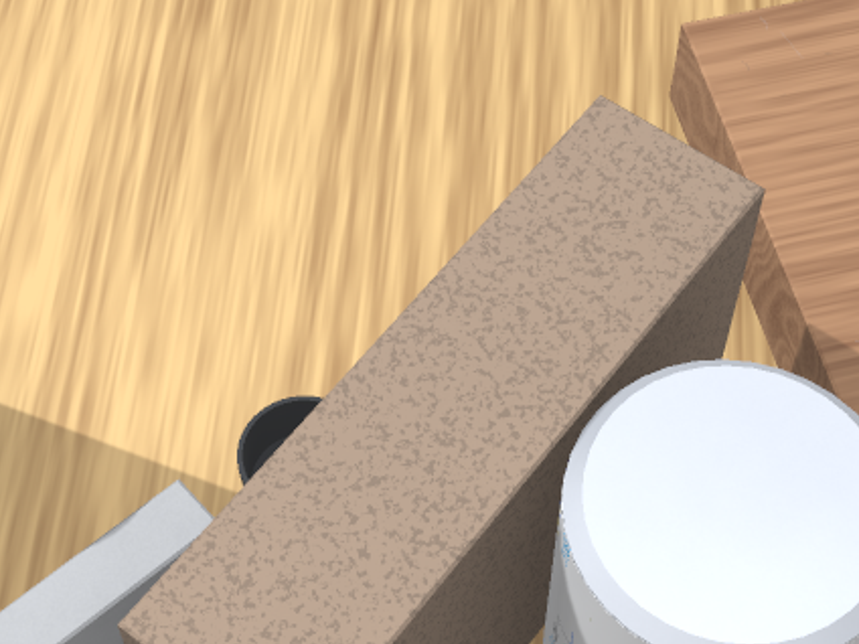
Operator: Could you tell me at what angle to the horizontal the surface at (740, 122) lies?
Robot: approx. 1 degree
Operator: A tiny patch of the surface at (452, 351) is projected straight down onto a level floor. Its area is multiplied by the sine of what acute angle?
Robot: approx. 90 degrees
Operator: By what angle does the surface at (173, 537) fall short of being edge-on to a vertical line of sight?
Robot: approx. 89 degrees
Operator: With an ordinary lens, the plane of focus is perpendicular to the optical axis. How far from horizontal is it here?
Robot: approx. 32 degrees
